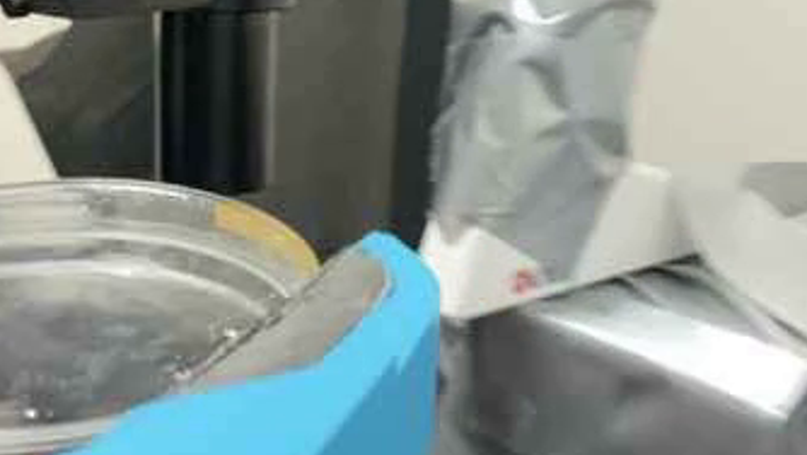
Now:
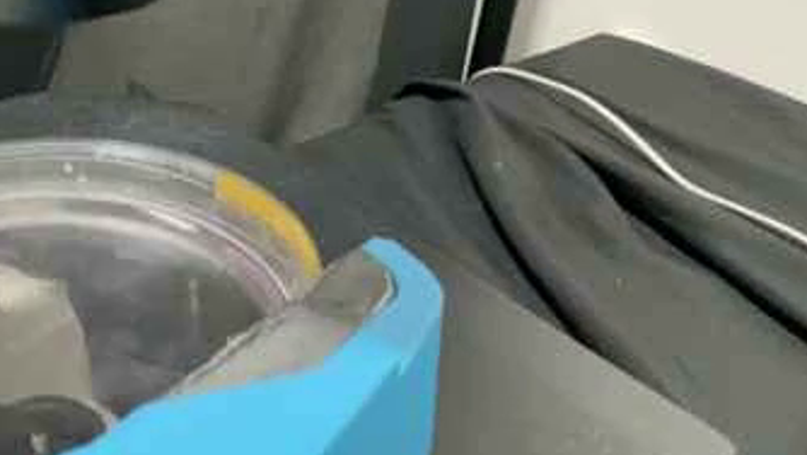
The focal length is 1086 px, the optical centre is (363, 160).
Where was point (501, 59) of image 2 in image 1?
hidden
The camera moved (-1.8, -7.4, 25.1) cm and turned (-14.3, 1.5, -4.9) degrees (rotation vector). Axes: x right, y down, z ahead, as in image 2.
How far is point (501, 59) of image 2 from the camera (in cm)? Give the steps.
Same point in image 1: hidden, so can't triangulate
Estimated depth ≈ 97.4 cm
